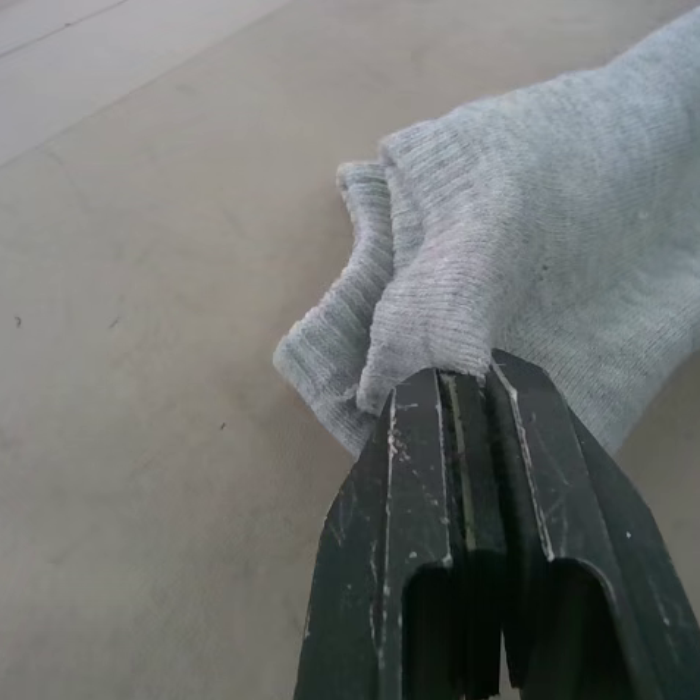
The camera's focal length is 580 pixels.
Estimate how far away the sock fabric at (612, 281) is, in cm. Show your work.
True span ≈ 7.1 cm
Edge pixels: (531, 86), (657, 390)
Apparent span = √((657 - 531)² + (390 - 86)²) = 329 px
Depth = focal length · true span / apparent span = 580 · 7.1 / 329 = 12.5 cm
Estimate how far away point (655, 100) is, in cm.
12.8
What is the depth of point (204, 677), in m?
0.098
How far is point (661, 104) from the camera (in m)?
0.128
